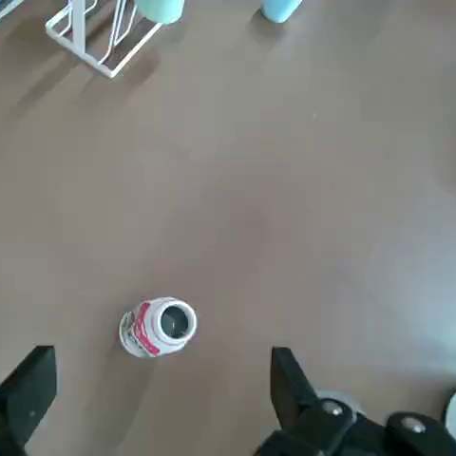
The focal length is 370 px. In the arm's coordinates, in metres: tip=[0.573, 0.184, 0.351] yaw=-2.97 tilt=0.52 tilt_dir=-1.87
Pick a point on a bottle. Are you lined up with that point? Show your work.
Bottle: at (158, 327)
Spot straight below the gripper: (116, 356)
Gap right in the image ≈ 0.023 m
Gap up in the image ≈ 0.023 m
Image right, in the arm's axes = (cos(yaw), sin(yaw)) = (cos(-2.97), sin(-2.97)) = (-0.985, -0.171)
Image up, in the arm's axes = (-sin(yaw), cos(yaw)) = (0.171, -0.985)
Move = gap right × image right + gap up × image up = 0.023 × (-0.985, -0.171) + 0.023 × (0.171, -0.985) = (-0.019, -0.027) m
New position = tip + move = (0.573, 0.184) + (-0.019, -0.027) = (0.554, 0.157) m
Length of the move = √((-0.019)² + (-0.027)²) = 0.033 m
Lined up (within 0.02 m)? 0.033 ≥ 0.02, so no
